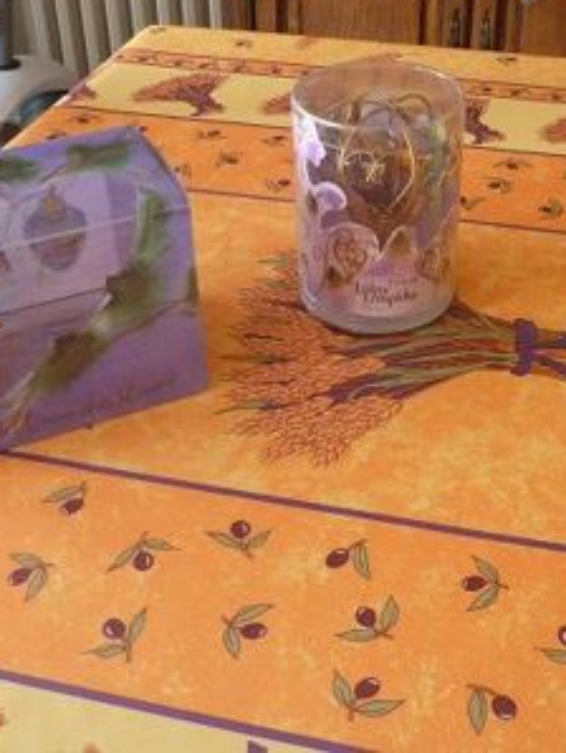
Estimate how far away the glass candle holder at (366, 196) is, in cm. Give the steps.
Opposite edges: (377, 57), (377, 334)
Physical size ≈ 16.8 cm
Size in pixels = 334 - 57 = 277 px
Focal length ≈ 980 px
Depth = focal length · physical size / size in pixels = 980 · 16.8 / 277 = 59.4 cm
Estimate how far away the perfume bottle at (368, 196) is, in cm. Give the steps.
Opposite edges: (375, 57), (388, 334)
Physical size ≈ 16.9 cm
Size in pixels = √((388 - 375)² + (334 - 57)²) = 277 px
Depth = focal length · physical size / size in pixels = 980 · 16.9 / 277 = 59.8 cm
